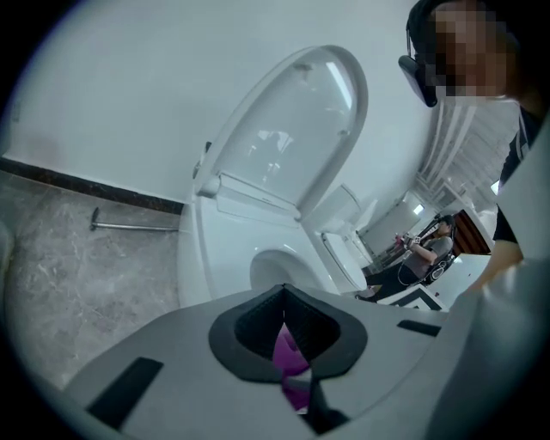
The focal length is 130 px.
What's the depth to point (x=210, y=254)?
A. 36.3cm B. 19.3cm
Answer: B
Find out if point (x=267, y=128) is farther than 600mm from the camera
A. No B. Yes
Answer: A
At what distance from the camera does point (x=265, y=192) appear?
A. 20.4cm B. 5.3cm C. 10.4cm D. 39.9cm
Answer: D
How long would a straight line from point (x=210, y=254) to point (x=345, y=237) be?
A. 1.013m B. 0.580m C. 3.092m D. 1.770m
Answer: D
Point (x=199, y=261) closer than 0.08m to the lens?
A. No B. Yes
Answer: A
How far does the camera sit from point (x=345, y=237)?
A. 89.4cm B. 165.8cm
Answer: B
